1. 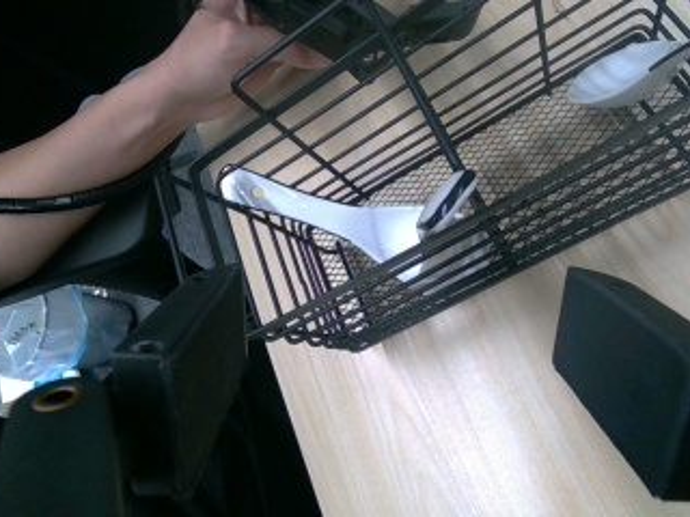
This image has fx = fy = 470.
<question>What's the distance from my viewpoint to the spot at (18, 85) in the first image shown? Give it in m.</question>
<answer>1.128 m from the camera.</answer>
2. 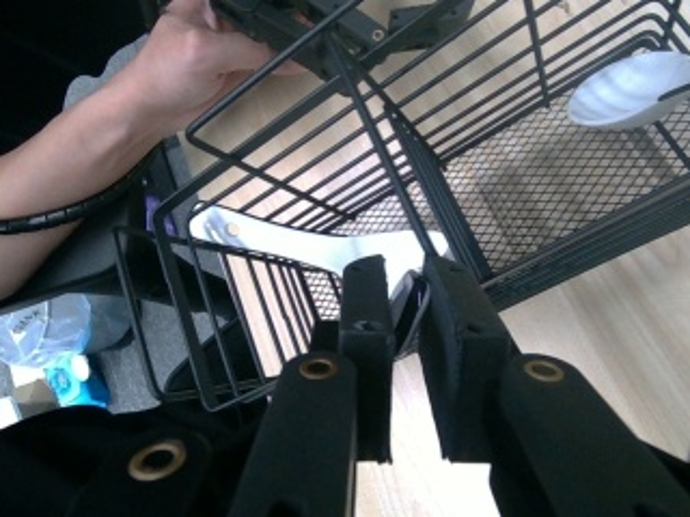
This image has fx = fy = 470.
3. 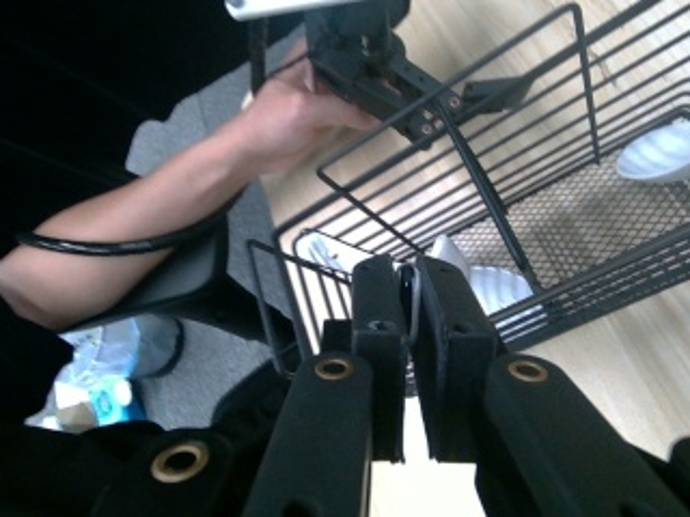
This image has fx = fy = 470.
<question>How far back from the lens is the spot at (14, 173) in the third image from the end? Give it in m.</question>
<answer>I'd estimate 0.326 m.</answer>
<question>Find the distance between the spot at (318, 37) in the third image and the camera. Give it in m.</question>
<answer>The spot at (318, 37) in the third image sits about 0.256 m away.</answer>
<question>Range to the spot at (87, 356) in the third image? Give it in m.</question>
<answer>Looks like 1.127 m.</answer>
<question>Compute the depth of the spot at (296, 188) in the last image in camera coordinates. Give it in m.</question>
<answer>I'd say 0.397 m.</answer>
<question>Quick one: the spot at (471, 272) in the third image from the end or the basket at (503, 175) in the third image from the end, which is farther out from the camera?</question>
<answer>The basket at (503, 175) in the third image from the end is more distant.</answer>
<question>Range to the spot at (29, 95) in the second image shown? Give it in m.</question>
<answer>1.141 m or so.</answer>
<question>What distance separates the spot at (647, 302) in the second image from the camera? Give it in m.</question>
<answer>Its depth is about 0.212 m.</answer>
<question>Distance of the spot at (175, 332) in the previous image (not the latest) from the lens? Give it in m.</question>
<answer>Around 1.243 m.</answer>
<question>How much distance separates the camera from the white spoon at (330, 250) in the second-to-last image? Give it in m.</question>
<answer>That's 0.210 m.</answer>
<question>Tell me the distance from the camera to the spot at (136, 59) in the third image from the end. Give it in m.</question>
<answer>That's 1.232 m.</answer>
